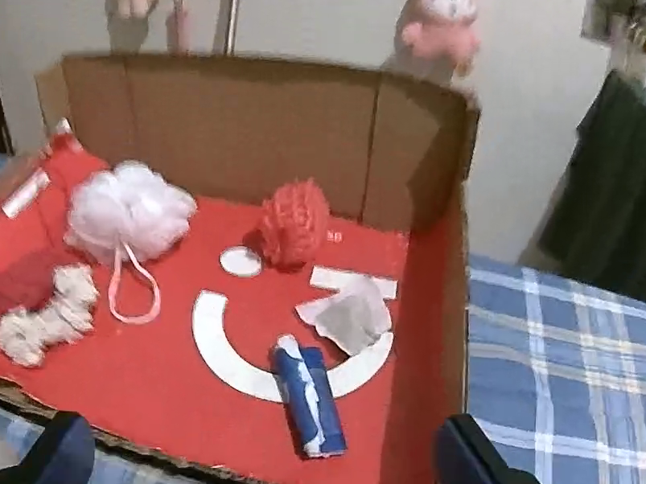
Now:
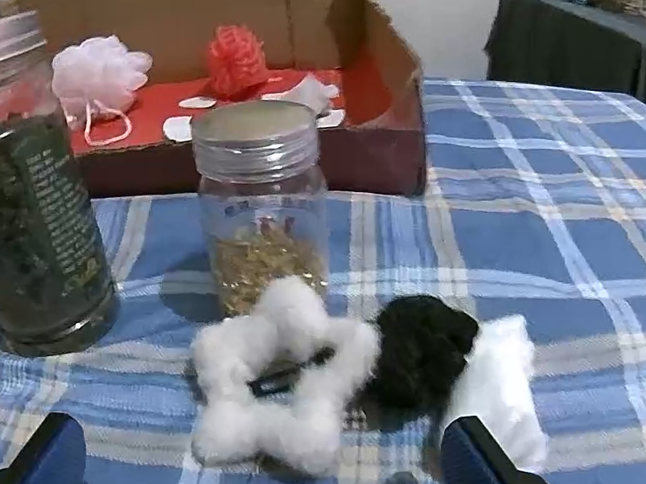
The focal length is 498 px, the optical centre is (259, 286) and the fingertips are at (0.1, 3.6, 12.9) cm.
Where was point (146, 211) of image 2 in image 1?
out of view
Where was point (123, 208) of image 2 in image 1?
[128, 478]
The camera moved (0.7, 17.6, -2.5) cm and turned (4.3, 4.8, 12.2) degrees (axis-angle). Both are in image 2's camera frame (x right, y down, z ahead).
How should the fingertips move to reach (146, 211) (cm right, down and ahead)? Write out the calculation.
In image 1: out of view, so can't triangulate
Estimated depth: about 25.2 cm
Right of the camera: about -5.9 cm
Down from the camera: about -3.9 cm
Offset = (right, down, depth) - fingertips = (-5.9, -3.9, 25.2) - (0.1, 3.6, 12.9) = (-6.0, -7.5, 12.3) cm
Would closing now pinch that exact spot? no
